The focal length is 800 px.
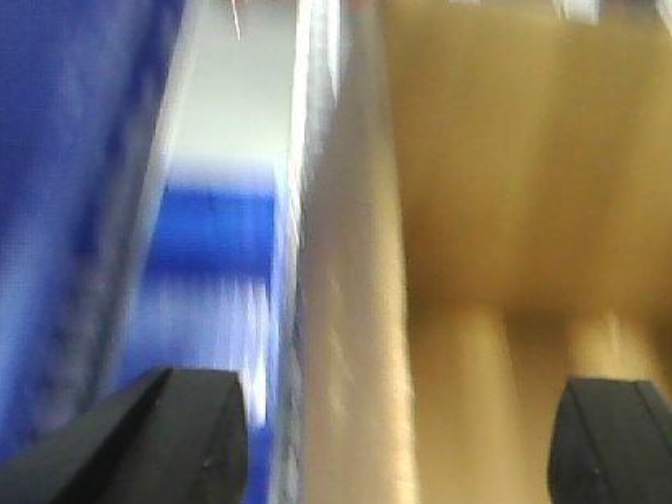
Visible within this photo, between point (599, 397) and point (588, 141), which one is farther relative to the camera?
point (588, 141)

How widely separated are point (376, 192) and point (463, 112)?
143 mm

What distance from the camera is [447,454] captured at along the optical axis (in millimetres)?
470

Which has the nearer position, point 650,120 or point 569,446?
point 569,446

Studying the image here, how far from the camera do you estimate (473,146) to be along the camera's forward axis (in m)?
0.434

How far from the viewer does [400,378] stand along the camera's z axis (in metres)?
0.227

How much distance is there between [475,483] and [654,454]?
1.259ft

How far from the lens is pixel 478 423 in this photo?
1.590 ft

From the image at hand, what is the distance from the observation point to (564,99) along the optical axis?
1.359ft

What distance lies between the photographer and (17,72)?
576mm

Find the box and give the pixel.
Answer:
[20,166]

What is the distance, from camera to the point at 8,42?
1.922 feet

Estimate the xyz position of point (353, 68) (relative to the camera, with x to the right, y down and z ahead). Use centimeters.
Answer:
(0.8, -8.4, 37.0)

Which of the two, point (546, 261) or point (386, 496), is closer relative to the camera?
point (386, 496)

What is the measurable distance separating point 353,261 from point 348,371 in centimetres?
5.0

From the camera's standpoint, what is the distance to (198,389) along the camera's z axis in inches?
4.36

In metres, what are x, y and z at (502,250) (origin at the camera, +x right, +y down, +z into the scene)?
(0.103, -0.001, 0.489)

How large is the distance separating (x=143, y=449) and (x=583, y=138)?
38.0cm
